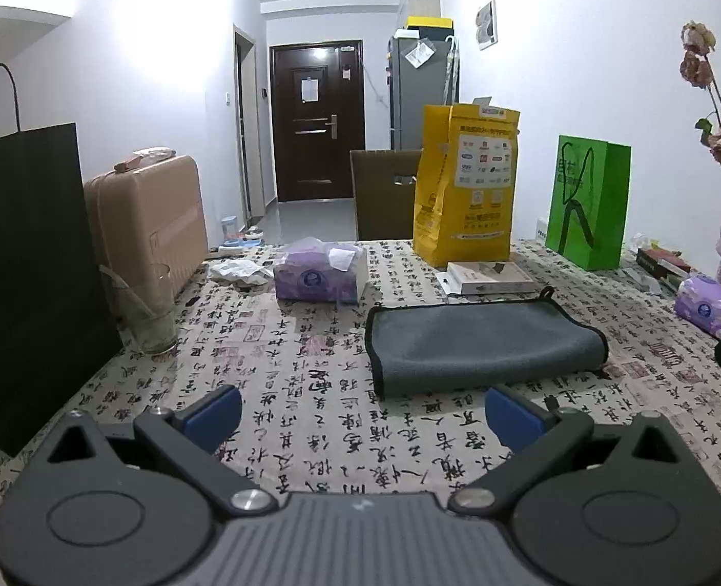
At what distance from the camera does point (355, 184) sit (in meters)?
1.338

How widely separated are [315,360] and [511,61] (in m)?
2.097

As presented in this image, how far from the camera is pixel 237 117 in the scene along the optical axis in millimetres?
3264

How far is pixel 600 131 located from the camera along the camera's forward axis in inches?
43.60

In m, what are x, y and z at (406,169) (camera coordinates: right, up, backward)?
(0.166, 0.448, -1.336)

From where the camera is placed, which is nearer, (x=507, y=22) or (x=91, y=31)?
(x=507, y=22)

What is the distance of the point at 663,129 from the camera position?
2.533 ft

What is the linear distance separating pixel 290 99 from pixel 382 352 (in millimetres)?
4785

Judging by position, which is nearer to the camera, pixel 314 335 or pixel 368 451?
pixel 368 451

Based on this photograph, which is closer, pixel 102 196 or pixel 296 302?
pixel 102 196

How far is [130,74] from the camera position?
226.4 centimetres

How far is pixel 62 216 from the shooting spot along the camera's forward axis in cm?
35.0

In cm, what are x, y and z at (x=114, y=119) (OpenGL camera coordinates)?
(-199.4, 140.2, -239.1)

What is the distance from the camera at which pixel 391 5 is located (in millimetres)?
3655

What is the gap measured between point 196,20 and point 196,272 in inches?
104.29

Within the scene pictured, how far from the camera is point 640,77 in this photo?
805 mm

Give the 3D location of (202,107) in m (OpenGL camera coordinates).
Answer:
(-1.187, 1.387, -2.455)

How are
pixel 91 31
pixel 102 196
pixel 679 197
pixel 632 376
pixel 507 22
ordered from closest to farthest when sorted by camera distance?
pixel 632 376 → pixel 102 196 → pixel 679 197 → pixel 507 22 → pixel 91 31

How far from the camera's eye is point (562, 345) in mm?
412

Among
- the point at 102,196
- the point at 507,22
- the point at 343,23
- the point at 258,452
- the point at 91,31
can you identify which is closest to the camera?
the point at 258,452

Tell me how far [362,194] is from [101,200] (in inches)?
39.47

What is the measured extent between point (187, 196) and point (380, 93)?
435.6 centimetres

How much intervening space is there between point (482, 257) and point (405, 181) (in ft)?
2.328
